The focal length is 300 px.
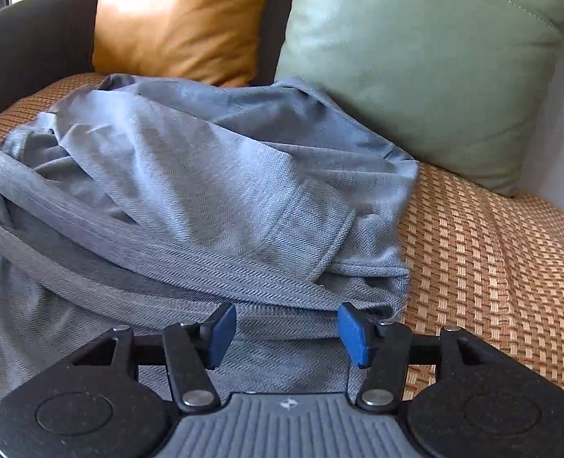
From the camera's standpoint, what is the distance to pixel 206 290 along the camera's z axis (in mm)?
180

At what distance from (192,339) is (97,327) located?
0.387 feet

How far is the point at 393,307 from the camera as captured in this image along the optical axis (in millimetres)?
205

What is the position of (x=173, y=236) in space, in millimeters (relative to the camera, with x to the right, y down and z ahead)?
(-77, 4, 209)

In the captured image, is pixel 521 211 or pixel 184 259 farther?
pixel 521 211

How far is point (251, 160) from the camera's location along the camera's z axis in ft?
0.900

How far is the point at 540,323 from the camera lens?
0.216 metres

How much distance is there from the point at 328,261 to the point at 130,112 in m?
0.276

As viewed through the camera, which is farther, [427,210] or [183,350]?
[427,210]

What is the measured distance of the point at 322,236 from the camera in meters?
0.229

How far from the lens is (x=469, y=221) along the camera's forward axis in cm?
31.0

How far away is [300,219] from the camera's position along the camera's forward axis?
23.5 cm

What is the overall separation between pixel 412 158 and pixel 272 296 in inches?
11.60

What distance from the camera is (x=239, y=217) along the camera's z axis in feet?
0.781

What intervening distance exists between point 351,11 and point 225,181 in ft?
1.002

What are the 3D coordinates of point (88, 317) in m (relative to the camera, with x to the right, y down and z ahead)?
(-0.127, 0.056, 0.166)

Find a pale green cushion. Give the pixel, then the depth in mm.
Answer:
(423, 65), 321 mm

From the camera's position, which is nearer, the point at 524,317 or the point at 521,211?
the point at 524,317
